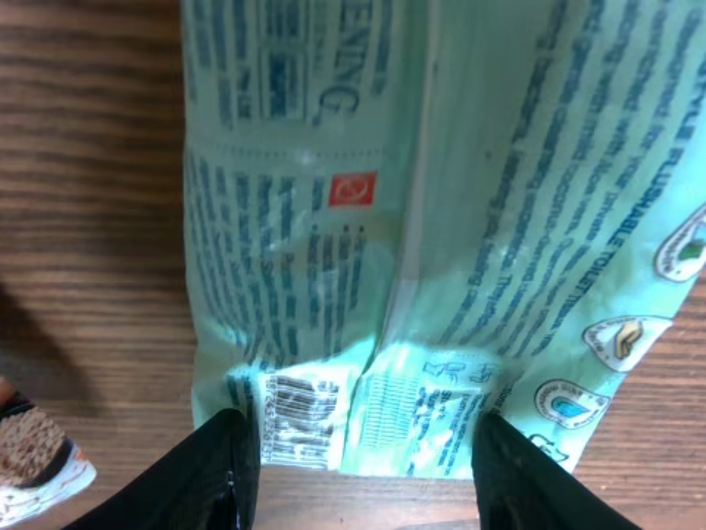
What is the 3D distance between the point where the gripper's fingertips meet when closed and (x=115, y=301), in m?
0.06

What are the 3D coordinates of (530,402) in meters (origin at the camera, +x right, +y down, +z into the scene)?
(0.035, 0.027, 0.094)

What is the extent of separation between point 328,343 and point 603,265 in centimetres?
4.8

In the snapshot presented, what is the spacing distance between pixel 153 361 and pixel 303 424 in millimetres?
37

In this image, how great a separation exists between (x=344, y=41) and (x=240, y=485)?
0.08 m

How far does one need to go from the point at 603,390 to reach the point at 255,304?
6.9 cm

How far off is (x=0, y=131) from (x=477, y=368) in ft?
0.30

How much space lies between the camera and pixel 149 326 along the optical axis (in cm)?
10.1

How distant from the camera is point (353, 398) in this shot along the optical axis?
0.303ft

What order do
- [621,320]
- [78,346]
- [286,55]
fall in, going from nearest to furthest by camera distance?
1. [286,55]
2. [621,320]
3. [78,346]

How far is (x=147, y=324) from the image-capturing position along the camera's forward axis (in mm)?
100

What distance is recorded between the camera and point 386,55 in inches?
2.49

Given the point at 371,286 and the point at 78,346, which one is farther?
the point at 78,346

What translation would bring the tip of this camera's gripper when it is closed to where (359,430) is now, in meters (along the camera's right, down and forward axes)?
(0.001, 0.000, 0.003)

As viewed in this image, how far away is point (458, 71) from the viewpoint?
0.209 ft

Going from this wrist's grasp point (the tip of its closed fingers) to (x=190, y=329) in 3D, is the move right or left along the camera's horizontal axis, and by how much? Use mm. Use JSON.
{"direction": "left", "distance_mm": 35}

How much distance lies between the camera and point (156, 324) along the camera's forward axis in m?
0.10

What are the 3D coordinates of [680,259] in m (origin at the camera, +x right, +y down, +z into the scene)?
(0.054, -0.001, 0.078)

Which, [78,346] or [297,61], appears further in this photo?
[78,346]

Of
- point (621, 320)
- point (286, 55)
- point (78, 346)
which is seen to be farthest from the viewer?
point (78, 346)

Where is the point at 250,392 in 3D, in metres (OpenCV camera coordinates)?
(-0.020, 0.024, 0.092)

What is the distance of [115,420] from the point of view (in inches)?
4.62

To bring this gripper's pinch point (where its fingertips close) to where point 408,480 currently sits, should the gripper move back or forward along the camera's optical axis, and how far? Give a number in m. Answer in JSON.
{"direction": "forward", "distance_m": 0.031}

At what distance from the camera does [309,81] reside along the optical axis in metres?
0.07

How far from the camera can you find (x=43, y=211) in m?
0.09
